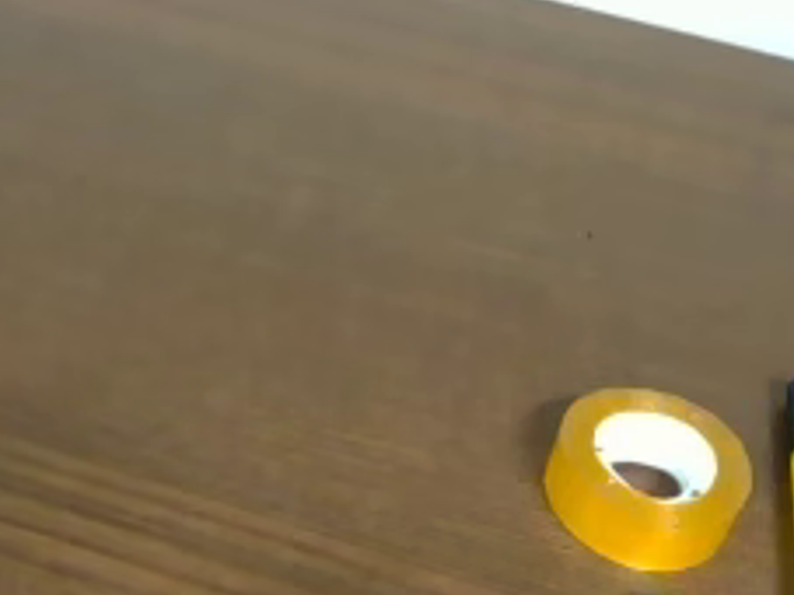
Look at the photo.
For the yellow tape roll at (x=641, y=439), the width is 5.2 cm.
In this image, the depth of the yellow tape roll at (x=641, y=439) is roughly 33.1 cm.
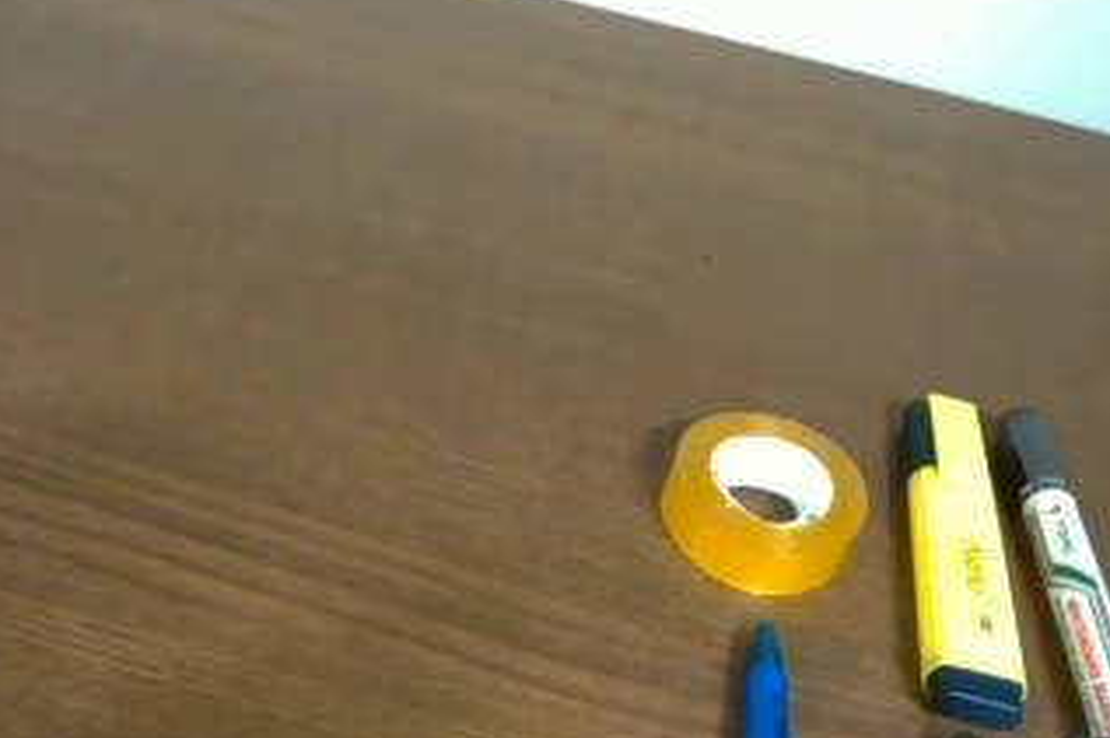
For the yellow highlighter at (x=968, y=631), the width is 2.5 cm.
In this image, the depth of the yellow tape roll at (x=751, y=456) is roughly 33.1 cm.
